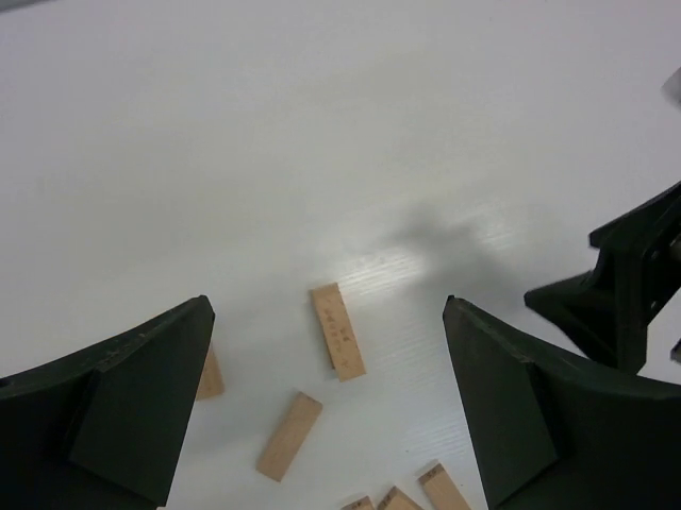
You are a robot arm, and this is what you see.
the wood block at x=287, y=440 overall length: 7.6 centimeters
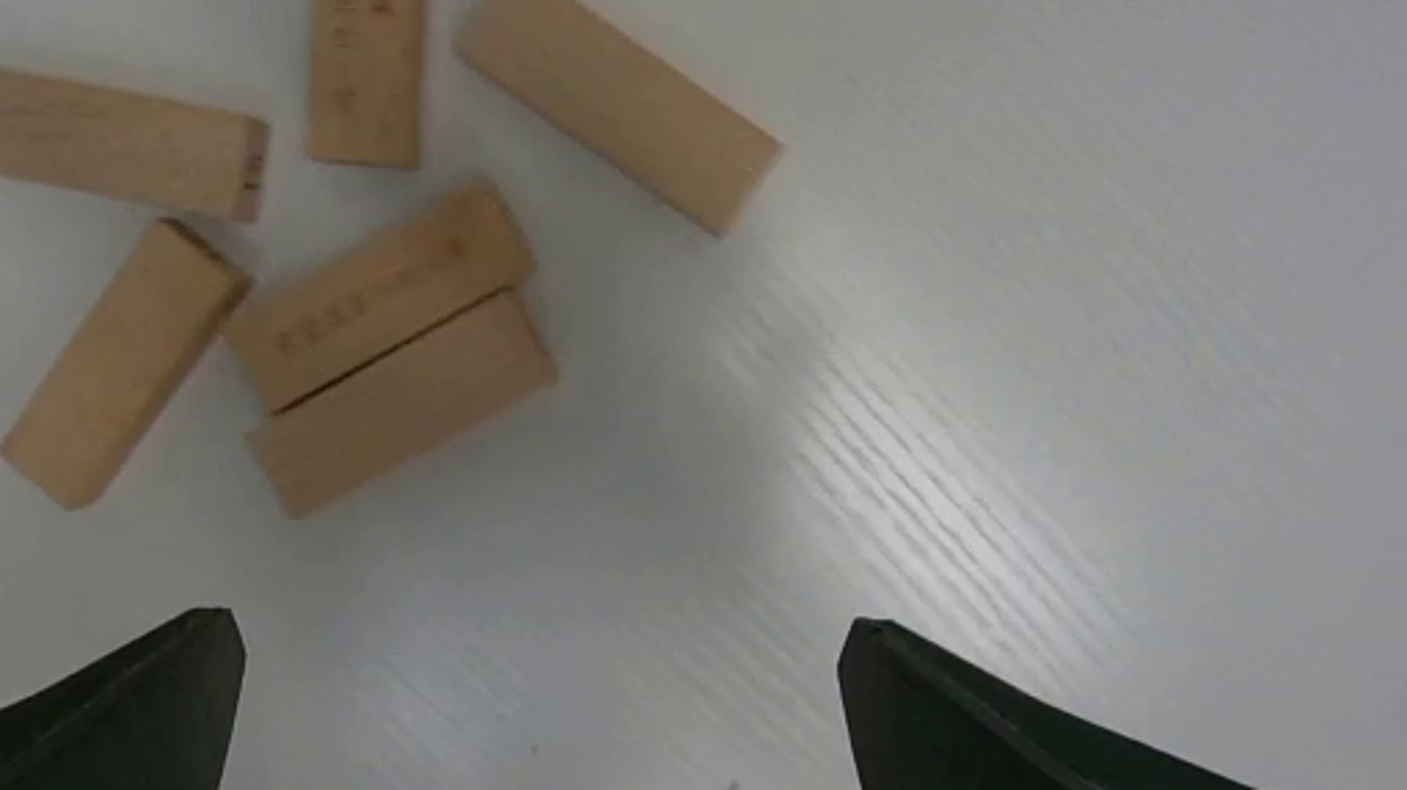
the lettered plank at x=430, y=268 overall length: 7.3 centimeters
